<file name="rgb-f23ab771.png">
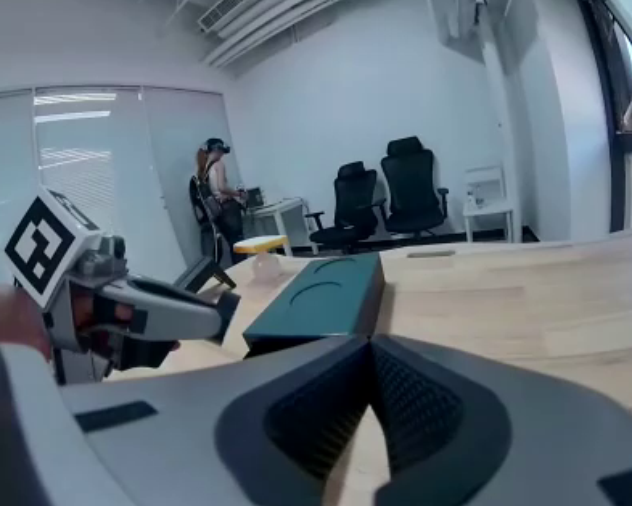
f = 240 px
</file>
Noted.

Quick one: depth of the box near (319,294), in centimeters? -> roughly 37 centimeters
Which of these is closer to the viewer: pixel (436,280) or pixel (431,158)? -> pixel (436,280)
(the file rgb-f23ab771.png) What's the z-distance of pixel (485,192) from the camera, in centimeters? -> roughly 187 centimeters
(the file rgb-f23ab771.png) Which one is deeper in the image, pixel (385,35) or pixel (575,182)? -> pixel (385,35)
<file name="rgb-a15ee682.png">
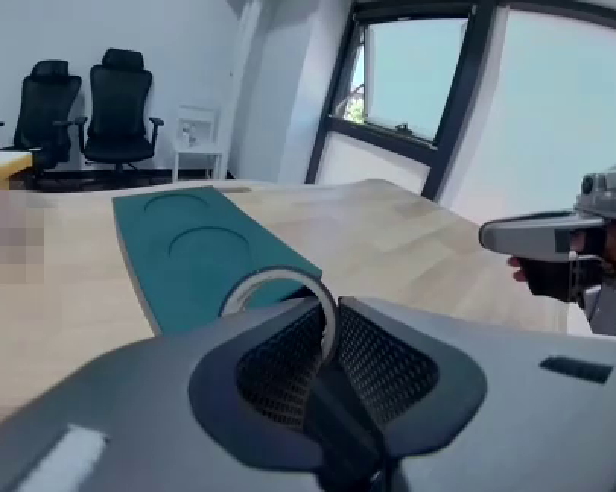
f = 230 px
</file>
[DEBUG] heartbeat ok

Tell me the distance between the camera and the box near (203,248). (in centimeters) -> roughly 23 centimeters
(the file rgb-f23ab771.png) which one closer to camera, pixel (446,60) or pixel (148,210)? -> pixel (446,60)
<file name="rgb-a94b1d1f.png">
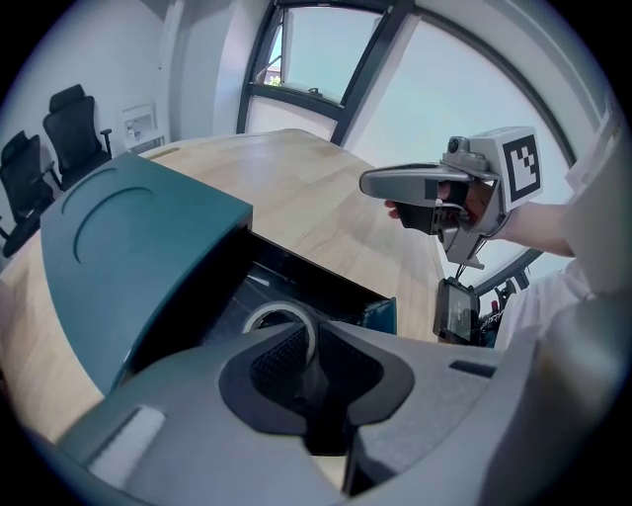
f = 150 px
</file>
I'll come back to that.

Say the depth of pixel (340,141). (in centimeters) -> roughly 83 centimeters
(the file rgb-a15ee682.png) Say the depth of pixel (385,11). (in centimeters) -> roughly 88 centimeters
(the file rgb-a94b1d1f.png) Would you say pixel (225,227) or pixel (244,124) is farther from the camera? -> pixel (244,124)
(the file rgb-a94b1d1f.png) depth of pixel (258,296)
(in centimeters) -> roughly 14 centimeters
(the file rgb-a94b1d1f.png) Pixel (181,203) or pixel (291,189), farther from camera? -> pixel (291,189)
